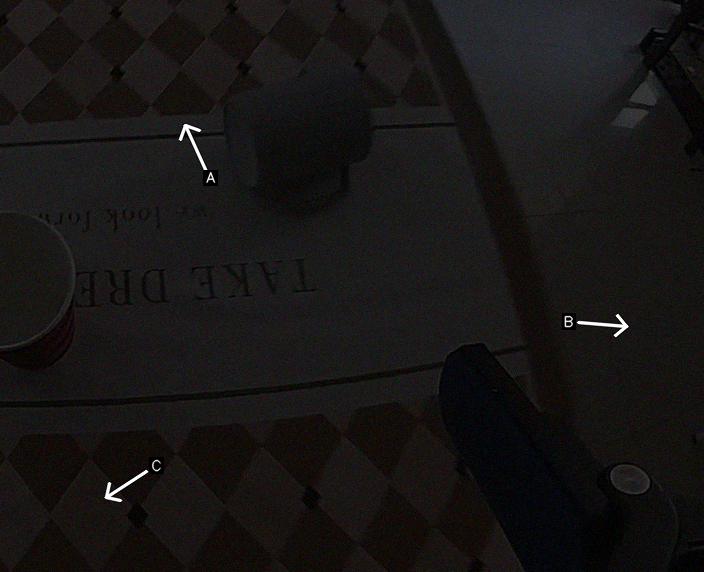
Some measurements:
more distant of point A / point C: point A
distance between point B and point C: 1.405 metres
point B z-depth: 1.476 metres
